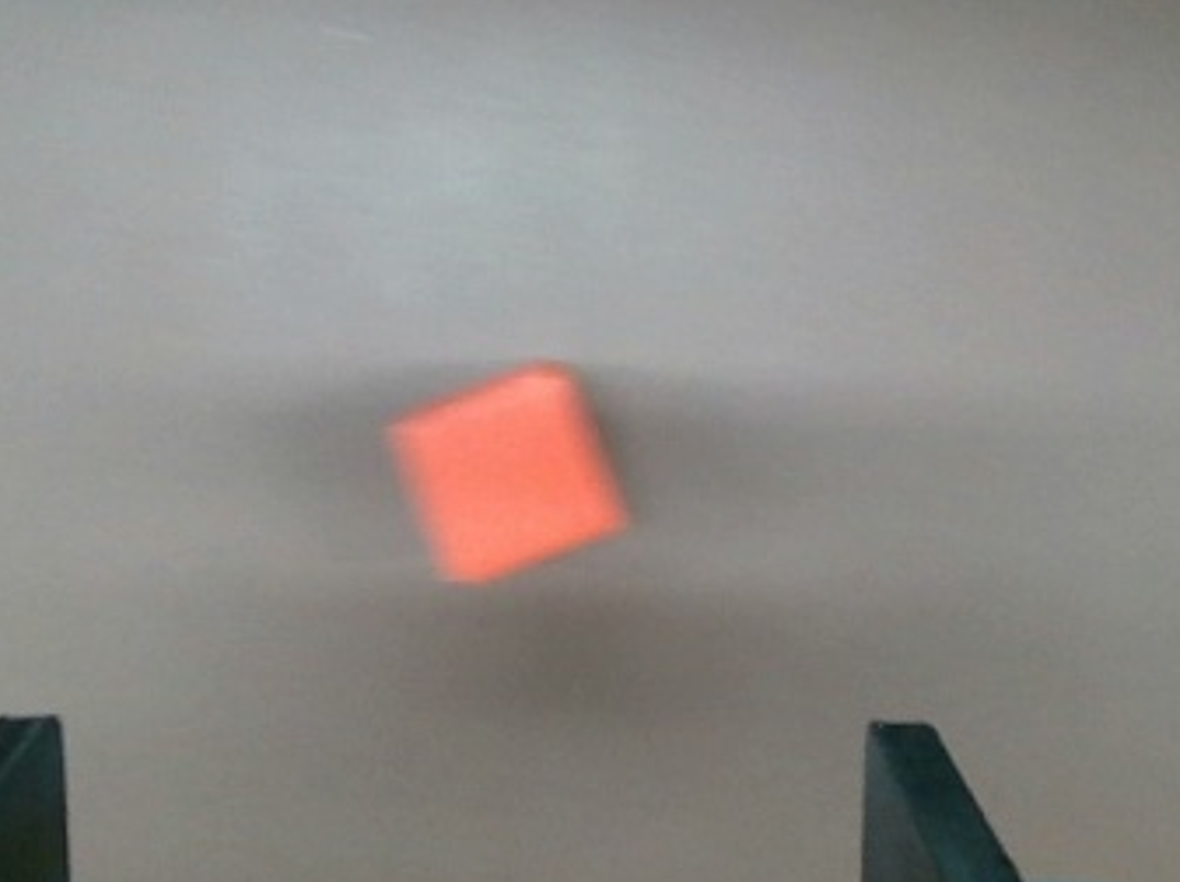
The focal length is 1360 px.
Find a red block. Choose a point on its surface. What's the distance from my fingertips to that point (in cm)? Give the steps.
Where the fingertips would meet: pixel (468, 752), depth ≈ 16.4 cm
Red block: pixel (509, 477), depth ≈ 40.2 cm
Ahead = object depth - fingertip depth = 40.2 - 16.4 = 23.8 cm
Right of the fingertips ≈ -0.3 cm
Down from the fingertips ≈ 0.8 cm
Straight-line distance = √(ahead² + right² + down²) = √(23.8² + (-0.3)² + 0.8²) = 23.8 cm
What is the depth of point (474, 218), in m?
0.443
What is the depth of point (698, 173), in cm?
44.4
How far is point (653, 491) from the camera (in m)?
0.444
